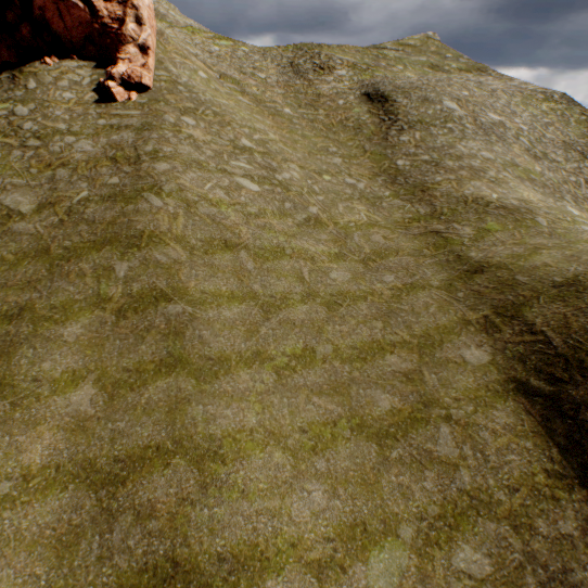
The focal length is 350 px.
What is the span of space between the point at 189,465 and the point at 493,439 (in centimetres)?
1017

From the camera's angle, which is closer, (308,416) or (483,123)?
(308,416)

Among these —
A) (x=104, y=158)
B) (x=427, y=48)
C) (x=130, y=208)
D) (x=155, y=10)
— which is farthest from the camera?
(x=155, y=10)

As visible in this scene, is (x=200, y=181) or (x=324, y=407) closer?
(x=324, y=407)

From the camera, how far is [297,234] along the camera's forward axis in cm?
1937

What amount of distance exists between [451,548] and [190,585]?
749 centimetres

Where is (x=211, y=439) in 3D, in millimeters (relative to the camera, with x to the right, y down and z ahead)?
(-2707, 4696, 11194)

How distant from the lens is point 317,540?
33.5 feet

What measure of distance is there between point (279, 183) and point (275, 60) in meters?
29.2

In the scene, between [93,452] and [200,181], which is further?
[200,181]

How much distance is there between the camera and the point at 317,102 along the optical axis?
114 feet

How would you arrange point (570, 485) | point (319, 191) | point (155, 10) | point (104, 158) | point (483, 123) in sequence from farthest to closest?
point (155, 10)
point (483, 123)
point (319, 191)
point (104, 158)
point (570, 485)

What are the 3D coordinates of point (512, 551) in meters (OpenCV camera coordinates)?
(6.28, 7.43, 10.53)

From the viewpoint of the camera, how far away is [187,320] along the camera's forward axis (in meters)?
14.0

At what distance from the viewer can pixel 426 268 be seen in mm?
19034

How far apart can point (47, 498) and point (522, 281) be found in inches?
788

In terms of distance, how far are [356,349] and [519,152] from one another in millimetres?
27868

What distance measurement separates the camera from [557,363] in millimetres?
13344

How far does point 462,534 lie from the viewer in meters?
10.8

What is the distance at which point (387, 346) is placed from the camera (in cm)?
1508

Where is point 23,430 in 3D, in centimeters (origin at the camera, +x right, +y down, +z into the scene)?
(-874, 438, 1086)

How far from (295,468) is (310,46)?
52.0 meters

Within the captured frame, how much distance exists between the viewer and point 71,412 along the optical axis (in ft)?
37.5
